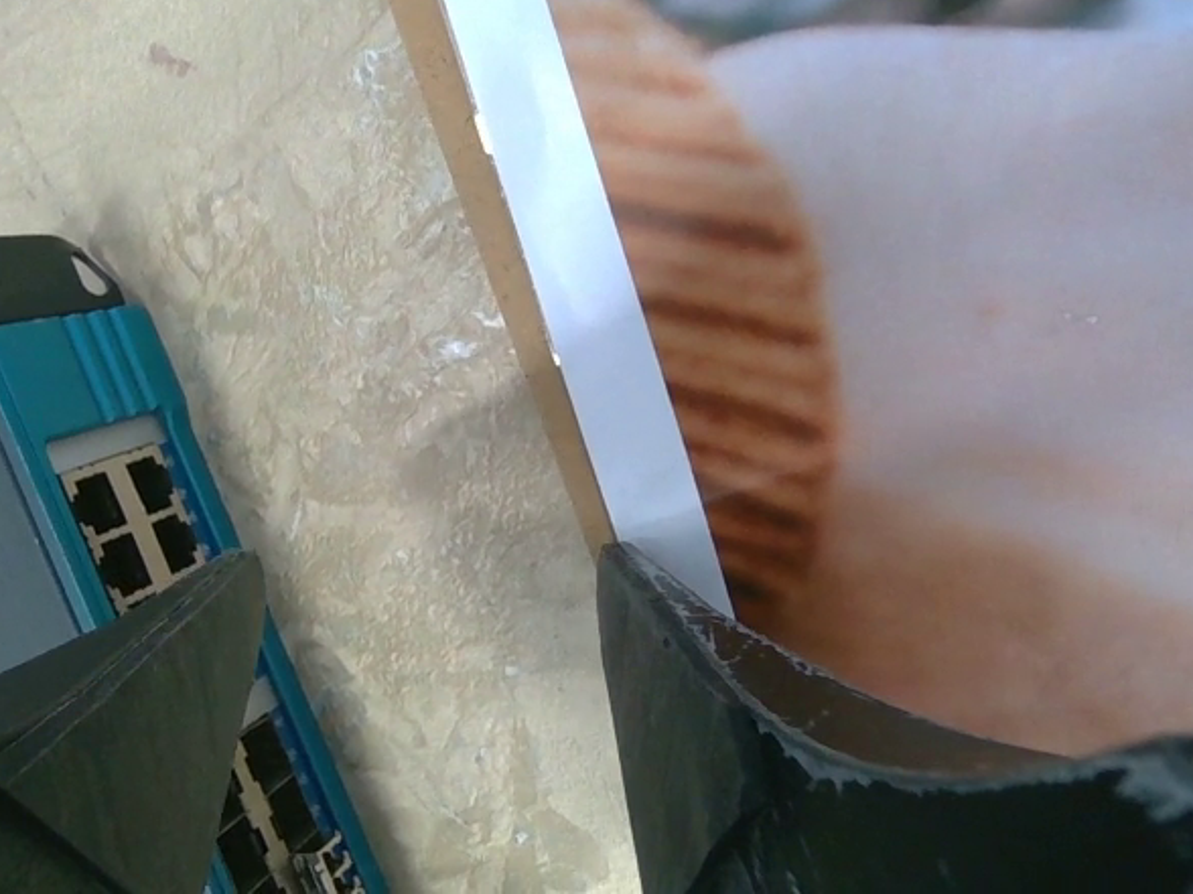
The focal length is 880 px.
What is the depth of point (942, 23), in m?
0.109
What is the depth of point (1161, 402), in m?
0.107
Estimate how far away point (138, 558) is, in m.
0.184
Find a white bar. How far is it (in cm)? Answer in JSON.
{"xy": [634, 469], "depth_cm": 14.5}
